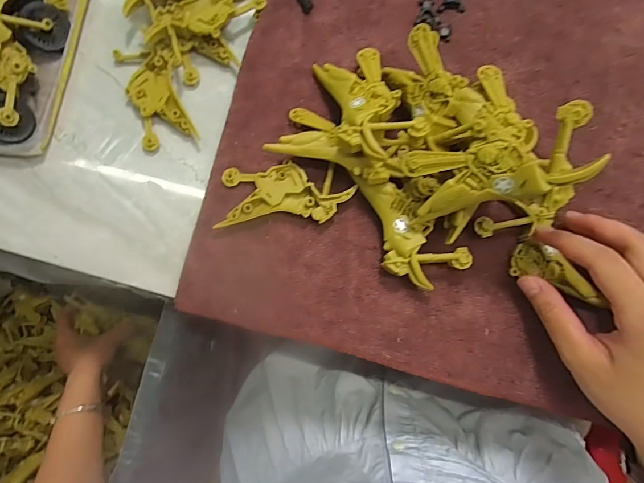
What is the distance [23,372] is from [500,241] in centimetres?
66.8

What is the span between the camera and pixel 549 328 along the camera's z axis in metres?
0.263

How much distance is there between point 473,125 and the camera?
0.797 feet

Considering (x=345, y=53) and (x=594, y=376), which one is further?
(x=345, y=53)

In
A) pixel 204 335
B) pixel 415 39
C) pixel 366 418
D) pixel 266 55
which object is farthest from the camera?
pixel 204 335

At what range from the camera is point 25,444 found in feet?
1.651

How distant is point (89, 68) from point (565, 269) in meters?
0.404

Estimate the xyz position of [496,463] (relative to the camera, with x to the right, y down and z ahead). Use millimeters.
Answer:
(147, 190, 345)

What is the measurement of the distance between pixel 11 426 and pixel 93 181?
453mm

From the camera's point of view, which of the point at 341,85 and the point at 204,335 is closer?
the point at 341,85

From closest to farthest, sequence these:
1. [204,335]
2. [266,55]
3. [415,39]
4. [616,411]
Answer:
[616,411] < [415,39] < [266,55] < [204,335]

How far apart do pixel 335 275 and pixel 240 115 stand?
0.478 ft

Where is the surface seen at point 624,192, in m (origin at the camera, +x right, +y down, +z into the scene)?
(0.216, -0.036, 0.301)

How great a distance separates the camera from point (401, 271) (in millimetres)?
274

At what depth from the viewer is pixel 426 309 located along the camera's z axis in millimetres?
289

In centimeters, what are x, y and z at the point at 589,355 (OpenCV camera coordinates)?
(15.7, 6.7, 24.6)

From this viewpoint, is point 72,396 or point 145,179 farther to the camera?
point 72,396

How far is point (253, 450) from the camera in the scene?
1.334 feet

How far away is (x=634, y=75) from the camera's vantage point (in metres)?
0.310

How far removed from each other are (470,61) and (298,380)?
0.345 meters

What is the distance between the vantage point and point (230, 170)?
0.958 ft

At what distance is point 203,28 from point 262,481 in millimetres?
407

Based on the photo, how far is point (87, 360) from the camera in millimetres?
419
